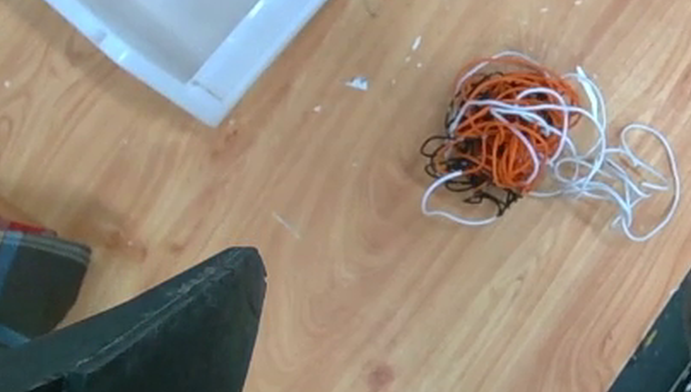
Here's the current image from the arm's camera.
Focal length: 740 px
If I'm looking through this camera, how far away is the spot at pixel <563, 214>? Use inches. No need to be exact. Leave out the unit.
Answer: 17
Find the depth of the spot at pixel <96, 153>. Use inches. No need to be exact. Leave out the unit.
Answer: 18
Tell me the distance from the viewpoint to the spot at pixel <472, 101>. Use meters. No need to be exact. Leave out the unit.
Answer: 0.38
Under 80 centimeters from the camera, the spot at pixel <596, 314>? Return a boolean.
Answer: True
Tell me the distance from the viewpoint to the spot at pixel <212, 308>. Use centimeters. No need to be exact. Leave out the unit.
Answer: 13
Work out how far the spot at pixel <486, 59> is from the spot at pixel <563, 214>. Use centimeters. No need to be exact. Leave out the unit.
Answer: 10
